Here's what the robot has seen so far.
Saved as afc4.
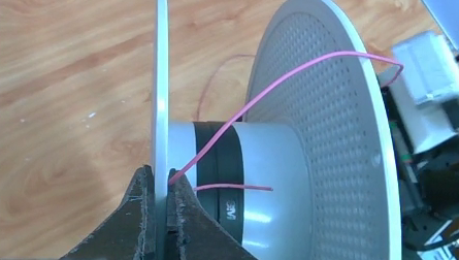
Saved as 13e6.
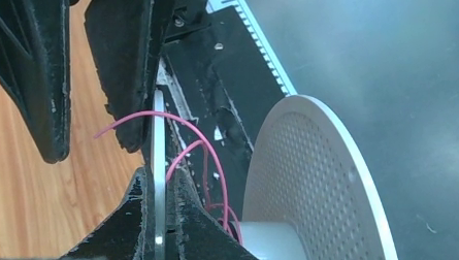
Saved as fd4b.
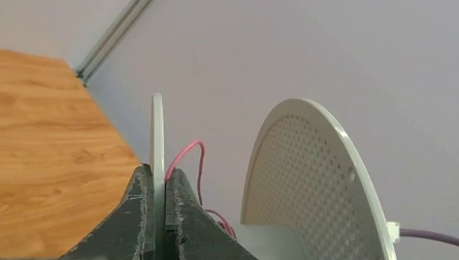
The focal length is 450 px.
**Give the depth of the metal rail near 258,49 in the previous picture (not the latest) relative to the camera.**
around 0.489 m

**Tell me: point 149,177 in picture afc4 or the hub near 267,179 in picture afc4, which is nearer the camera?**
point 149,177 in picture afc4

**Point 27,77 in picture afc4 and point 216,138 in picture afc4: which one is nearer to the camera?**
point 216,138 in picture afc4

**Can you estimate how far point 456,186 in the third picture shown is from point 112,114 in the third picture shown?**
around 0.692 m

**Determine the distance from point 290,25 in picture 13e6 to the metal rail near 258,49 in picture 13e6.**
around 0.053 m

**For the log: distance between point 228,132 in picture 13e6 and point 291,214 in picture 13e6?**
around 0.244 m

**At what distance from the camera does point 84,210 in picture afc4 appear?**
around 0.420 m

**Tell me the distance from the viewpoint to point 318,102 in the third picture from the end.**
around 0.169 m

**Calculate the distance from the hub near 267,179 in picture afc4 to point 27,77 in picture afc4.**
around 0.345 m

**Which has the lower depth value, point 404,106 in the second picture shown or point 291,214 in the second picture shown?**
point 291,214 in the second picture shown

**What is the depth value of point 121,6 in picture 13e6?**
around 0.180 m

